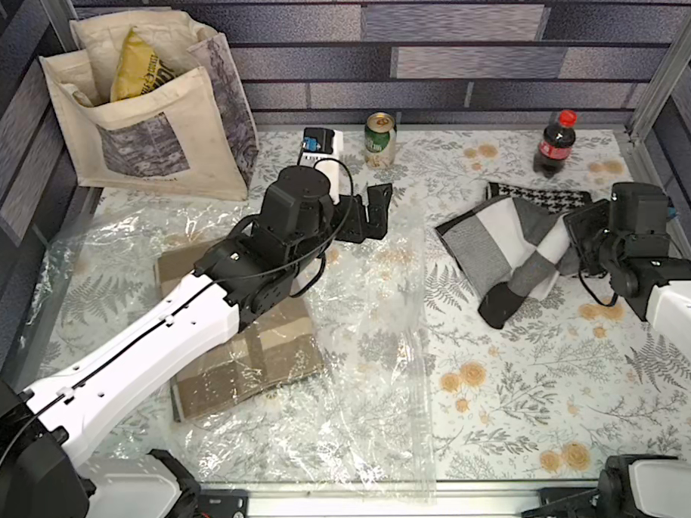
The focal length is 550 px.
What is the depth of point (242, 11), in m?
1.055
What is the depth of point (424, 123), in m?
1.282
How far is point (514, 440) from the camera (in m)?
0.824
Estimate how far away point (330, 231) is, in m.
0.652
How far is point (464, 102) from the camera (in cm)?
123.4
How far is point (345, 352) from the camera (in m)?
0.911
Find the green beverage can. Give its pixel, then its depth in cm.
(380, 128), 108.6 cm
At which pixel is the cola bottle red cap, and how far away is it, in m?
(558, 142), 1.068 m
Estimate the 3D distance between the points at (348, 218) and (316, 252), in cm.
6.9
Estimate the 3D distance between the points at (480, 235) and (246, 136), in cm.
51.2
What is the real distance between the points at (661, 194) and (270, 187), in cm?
46.6
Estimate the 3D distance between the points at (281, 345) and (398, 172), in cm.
45.3
